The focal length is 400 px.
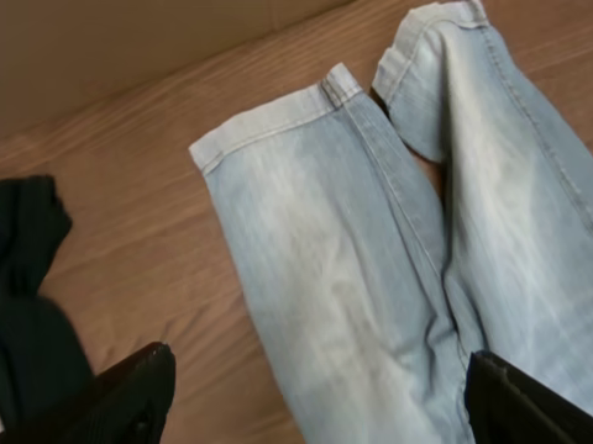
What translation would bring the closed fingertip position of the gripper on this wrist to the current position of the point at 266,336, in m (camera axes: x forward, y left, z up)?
(0.298, 0.034, -0.077)

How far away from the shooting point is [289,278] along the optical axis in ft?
1.32

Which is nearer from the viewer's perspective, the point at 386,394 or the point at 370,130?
the point at 386,394

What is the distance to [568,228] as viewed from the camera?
39.0 cm

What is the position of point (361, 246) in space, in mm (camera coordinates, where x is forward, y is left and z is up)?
(403, -66, -24)

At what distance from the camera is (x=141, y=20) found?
0.36 meters

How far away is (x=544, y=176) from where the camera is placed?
0.40 metres

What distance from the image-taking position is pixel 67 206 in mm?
435

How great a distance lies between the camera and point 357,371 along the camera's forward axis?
0.38 meters

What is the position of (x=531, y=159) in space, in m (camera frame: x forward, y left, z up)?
(0.402, -0.247, 0.065)

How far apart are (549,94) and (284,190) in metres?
0.31

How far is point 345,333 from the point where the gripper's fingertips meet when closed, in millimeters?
305

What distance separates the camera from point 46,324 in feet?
1.31

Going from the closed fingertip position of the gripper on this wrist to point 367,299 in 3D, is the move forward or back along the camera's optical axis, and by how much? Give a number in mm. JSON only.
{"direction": "forward", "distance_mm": 297}

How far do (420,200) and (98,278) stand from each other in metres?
0.34

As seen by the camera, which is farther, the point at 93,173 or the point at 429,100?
the point at 93,173

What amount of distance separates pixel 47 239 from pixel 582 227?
54.3 cm

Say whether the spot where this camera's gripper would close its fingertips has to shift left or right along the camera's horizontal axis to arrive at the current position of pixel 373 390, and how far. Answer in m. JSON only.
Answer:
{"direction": "right", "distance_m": 0.068}

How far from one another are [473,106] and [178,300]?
346mm

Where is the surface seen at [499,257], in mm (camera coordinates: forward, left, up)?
(387, -204, -35)

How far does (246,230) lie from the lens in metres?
0.41

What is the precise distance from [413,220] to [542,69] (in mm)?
230

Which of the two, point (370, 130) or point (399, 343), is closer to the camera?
point (399, 343)

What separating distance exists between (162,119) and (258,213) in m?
0.15

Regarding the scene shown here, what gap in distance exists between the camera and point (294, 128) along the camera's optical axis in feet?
1.42
